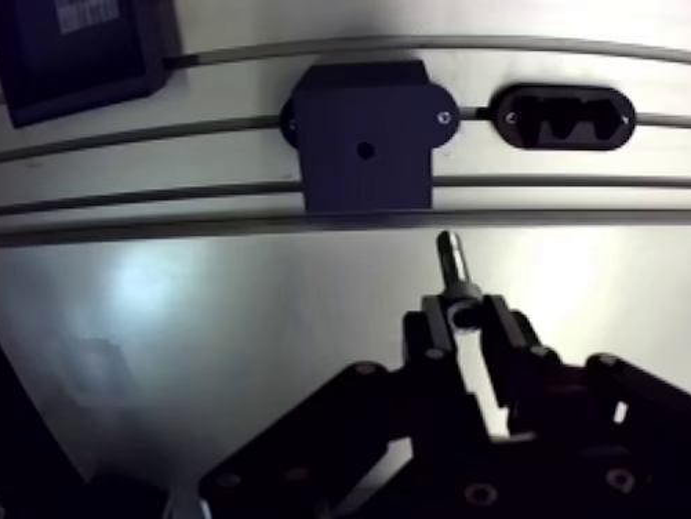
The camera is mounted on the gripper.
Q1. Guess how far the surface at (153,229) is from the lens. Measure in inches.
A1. 16

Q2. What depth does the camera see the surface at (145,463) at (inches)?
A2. 22

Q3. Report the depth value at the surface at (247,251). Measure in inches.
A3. 16

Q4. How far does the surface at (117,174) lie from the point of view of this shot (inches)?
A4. 15

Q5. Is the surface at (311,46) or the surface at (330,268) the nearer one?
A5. surface at (311,46)

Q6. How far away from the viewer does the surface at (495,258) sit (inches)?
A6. 15

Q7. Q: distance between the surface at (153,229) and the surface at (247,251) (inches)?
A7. 3

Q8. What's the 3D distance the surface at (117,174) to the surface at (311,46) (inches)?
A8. 7

